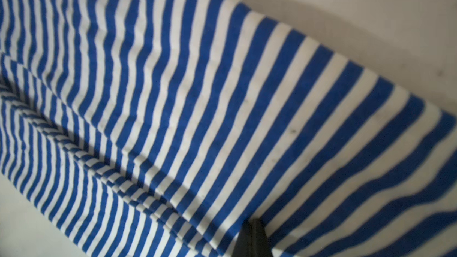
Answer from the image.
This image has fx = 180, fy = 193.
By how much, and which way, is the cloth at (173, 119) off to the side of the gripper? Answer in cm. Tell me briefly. Looks like 3.8 centimetres to the left.
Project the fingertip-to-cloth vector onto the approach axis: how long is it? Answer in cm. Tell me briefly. About 2.2 centimetres.
